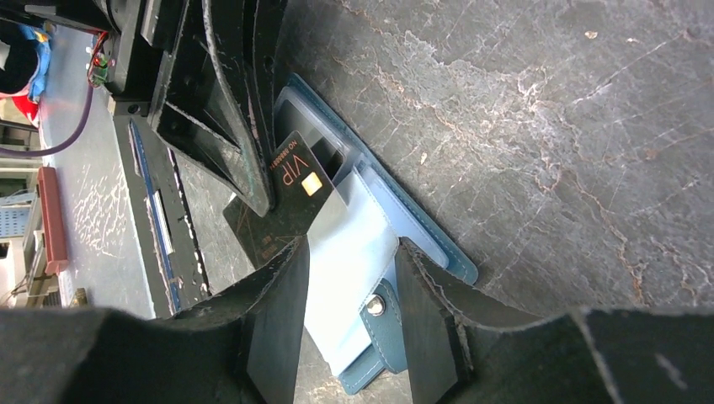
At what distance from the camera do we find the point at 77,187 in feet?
1.936

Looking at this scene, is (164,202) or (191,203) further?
(164,202)

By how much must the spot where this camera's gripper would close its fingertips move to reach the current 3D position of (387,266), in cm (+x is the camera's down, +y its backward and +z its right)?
(1.2, -1.8, 1.7)

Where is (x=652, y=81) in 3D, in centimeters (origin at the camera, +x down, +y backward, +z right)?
(-3.8, -11.2, 9.2)

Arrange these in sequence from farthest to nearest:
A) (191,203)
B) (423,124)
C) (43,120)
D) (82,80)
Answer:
(43,120) → (82,80) → (191,203) → (423,124)

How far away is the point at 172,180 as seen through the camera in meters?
0.349

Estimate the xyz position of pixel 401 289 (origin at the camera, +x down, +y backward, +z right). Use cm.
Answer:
(2.9, -12.4, 1.6)

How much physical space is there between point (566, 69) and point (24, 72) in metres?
0.983

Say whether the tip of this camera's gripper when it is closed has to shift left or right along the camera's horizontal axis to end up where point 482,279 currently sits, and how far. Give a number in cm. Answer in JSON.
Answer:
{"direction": "right", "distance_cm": 5.4}

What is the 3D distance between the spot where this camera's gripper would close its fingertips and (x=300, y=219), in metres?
0.051

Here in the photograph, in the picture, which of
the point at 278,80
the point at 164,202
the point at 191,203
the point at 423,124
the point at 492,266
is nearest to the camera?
the point at 492,266

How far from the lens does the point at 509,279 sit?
14.2 centimetres

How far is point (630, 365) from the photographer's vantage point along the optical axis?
0.030 m

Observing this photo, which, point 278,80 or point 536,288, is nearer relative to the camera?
point 536,288

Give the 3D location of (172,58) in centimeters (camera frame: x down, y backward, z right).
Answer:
(-7.3, -18.1, -9.2)

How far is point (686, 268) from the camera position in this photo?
0.107m

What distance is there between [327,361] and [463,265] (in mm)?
94

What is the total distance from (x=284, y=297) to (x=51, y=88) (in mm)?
886

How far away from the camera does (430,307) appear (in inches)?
3.10

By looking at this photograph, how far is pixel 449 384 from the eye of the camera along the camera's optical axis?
6.2 centimetres

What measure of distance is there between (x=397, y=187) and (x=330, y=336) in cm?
8.5

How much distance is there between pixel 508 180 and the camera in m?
0.141

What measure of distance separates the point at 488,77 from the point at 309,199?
3.94 inches

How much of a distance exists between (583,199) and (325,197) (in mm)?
109

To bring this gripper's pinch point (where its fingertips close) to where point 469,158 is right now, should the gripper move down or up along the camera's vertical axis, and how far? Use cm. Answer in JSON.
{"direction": "up", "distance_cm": 3.5}

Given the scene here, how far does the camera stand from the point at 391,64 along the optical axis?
0.176 meters

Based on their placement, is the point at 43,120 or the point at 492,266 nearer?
the point at 492,266
